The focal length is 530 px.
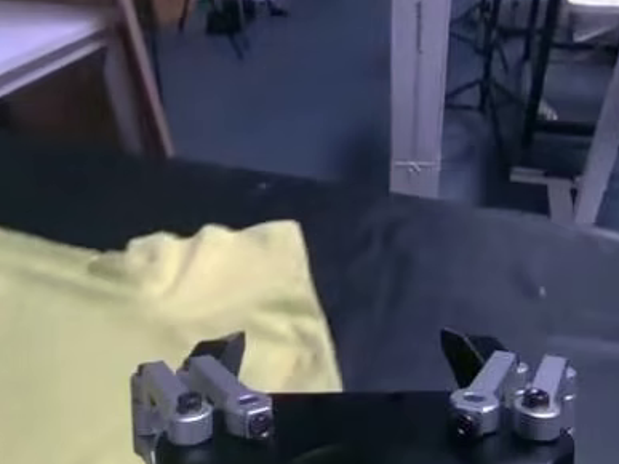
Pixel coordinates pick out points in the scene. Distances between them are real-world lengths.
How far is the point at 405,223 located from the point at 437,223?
29 millimetres

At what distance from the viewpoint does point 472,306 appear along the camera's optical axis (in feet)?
1.303

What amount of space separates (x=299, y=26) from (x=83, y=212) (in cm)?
346.8

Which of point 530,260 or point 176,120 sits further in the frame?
point 176,120

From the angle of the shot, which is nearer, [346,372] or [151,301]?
[346,372]

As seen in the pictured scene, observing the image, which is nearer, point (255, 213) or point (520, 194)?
point (255, 213)

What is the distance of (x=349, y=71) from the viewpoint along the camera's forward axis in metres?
2.976

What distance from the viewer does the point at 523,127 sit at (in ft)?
6.944

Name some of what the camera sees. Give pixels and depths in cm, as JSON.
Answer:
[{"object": "shirt", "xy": [13, 348], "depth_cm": 39.6}]

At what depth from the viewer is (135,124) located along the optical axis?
133.0 centimetres

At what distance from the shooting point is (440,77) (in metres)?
1.097

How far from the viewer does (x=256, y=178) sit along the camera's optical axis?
21.96 inches

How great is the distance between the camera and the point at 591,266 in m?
0.419

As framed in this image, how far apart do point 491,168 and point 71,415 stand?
190.4 cm

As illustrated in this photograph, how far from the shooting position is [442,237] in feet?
1.516

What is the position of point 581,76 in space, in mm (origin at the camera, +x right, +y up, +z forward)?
(1380, 791, 2613)

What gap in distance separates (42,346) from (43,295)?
5.7 centimetres

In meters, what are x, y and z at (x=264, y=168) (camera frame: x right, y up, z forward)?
(-0.189, 0.267, 2.226)
